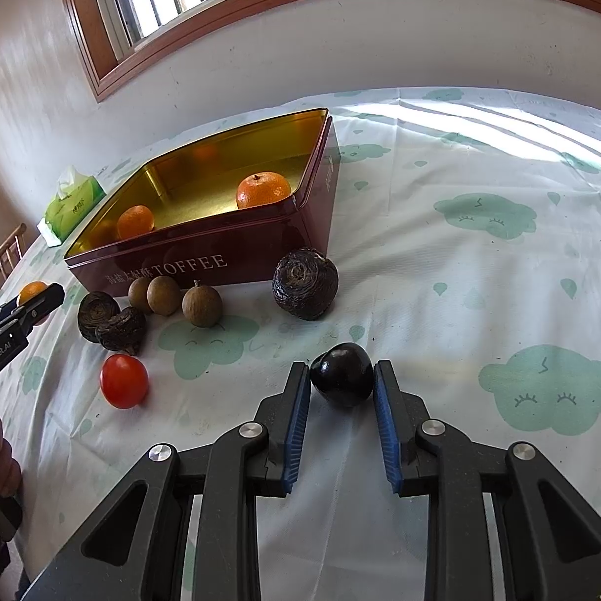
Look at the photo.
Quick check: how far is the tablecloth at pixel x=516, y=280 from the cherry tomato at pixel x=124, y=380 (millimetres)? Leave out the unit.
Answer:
218
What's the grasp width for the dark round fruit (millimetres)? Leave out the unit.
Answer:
23
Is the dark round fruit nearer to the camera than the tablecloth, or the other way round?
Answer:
dark round fruit
